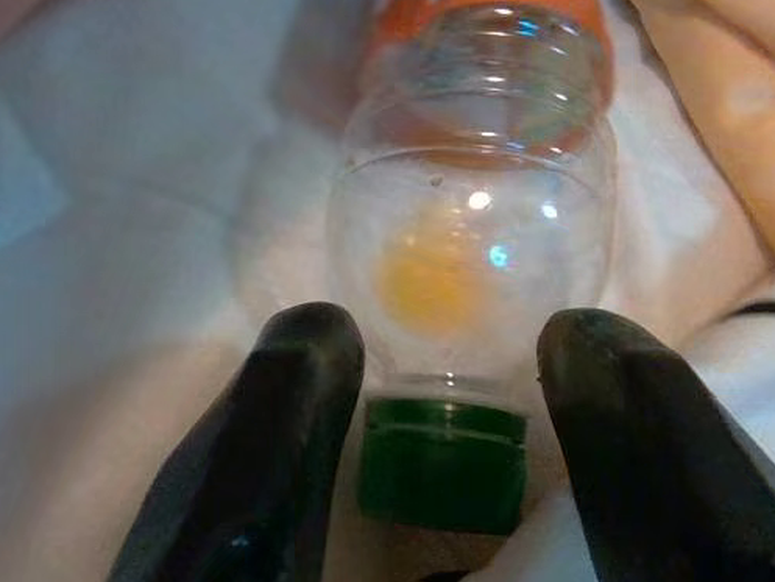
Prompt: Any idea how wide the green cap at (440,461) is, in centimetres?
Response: 2.9 cm

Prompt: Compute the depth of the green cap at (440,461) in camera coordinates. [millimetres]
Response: 106 mm

